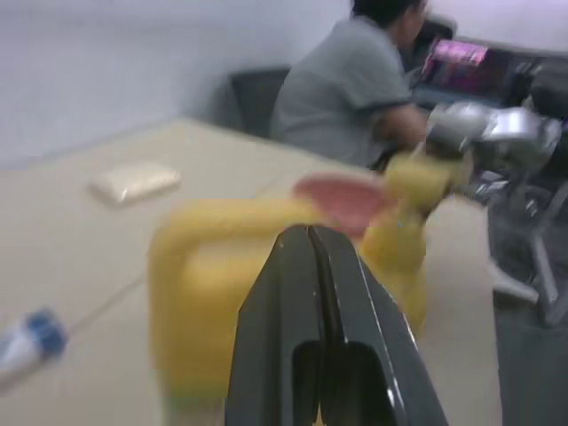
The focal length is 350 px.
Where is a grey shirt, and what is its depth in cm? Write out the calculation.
Position in the image: (335, 90)
Edges: (294, 66), (380, 111)
Apparent size = sqrt((380 - 294)**2 + (111 - 66)**2) = 97 px
Actual size ~ 27.1 cm
Distance from the camera = focal length * actual size / apparent size = 350 * 27.1 / 97 = 97.8 cm
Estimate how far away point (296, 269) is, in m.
0.070
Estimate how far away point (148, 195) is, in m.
0.565
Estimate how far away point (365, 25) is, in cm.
92.7
